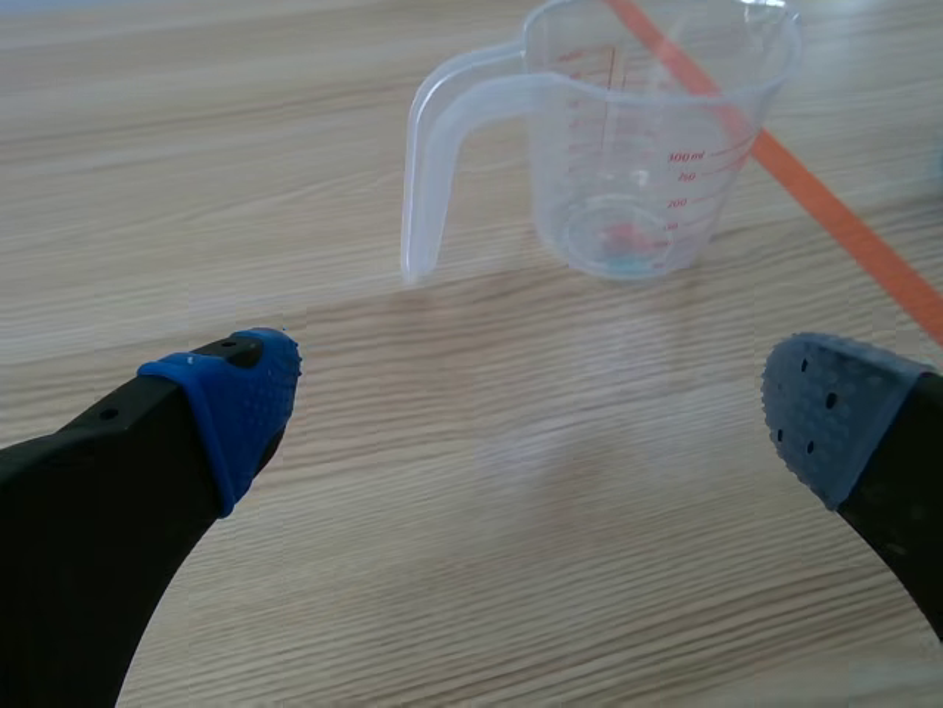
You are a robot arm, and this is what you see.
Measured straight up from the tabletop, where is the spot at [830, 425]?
9.4 centimetres.
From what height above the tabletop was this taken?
17.2 centimetres.
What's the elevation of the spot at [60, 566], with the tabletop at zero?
11.3 centimetres.
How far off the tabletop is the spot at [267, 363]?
9.7 centimetres.
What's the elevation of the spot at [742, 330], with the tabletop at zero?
0.0 centimetres.
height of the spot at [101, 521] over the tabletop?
11.1 centimetres.
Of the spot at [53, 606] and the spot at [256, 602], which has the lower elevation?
The spot at [256, 602].
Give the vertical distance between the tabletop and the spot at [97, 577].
10.7 centimetres.
